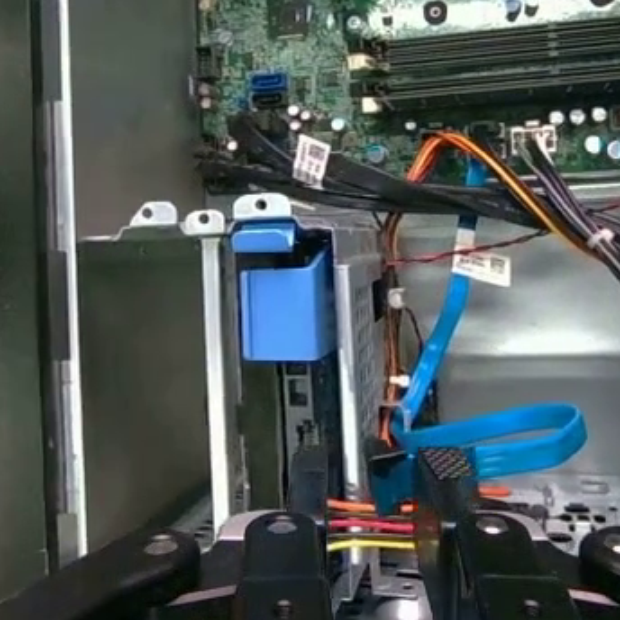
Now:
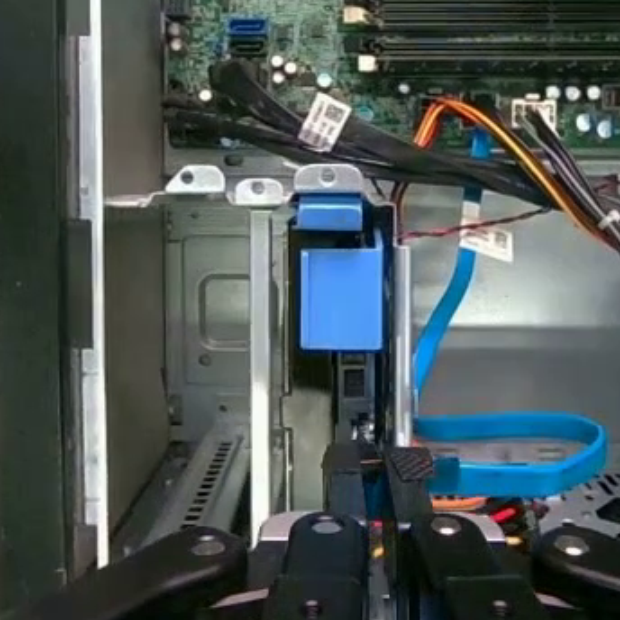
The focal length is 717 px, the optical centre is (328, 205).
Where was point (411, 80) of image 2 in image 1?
[419, 117]
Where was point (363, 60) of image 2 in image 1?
[366, 102]
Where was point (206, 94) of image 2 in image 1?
[232, 145]
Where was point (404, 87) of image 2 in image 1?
[410, 124]
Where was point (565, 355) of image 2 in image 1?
[602, 384]
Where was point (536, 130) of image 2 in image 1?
[531, 156]
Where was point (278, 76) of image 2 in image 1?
[295, 124]
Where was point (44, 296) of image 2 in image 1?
[26, 316]
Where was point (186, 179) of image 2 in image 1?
[146, 214]
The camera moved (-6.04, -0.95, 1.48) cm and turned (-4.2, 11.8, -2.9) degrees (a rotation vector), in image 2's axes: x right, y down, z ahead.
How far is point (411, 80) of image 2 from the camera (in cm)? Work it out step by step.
Same point in image 1: (419, 117)
Lens distortion: small
Without the rotation = (419, 117) rotated by (4.2, -11.8, 2.9) degrees = (277, 65)
Shift in x = 277 - 411 = -134 px
Pixels from centre = 277 - 328 = -51 px
Depth = (focal length × move right - pixels from centre × move ahead) / shift = (717 × (-6.04) - (-51) × 1.48) / (-134) = (-4330.68 - (-75.48)) / (-134) = -4255.2 / (-134) = 31.8 cm
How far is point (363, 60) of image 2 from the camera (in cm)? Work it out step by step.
Same point in image 1: (366, 102)
Lens distortion: small
Without the rotation = (366, 102) rotated by (4.2, -11.8, 2.9) degrees = (224, 45)
Shift in x = 224 - 363 = -139 px
Pixels from centre = 224 - 328 = -104 px
Depth = (focal length × move right - pixels from centre × move ahead) / shift = (717 × (-6.04) - (-104) × 1.48) / (-139) = (-4330.68 - (-153.92)) / (-139) = -4176.76 / (-139) = 30.0 cm
